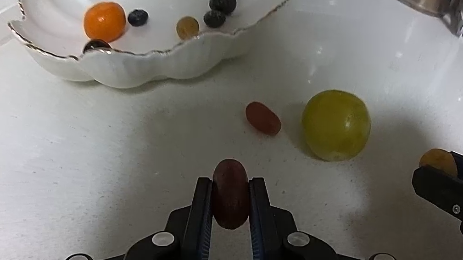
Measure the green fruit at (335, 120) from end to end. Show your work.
Physical size ≈ 4.6 cm
Opposite edges: (335, 89), (335, 161)
Size in pixels = 161 - 89 = 72 px
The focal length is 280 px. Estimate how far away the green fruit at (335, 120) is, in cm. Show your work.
Depth = focal length · physical size / size in pixels = 280 · 4.6 / 72 = 17.9 cm
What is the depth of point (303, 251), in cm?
7.0
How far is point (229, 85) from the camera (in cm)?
23.8
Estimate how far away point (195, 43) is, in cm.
16.5
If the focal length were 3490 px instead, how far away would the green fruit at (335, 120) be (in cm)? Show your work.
Depth = focal length · physical size / size in pixels = 3490 · 4.6 / 72 = 223.0 cm
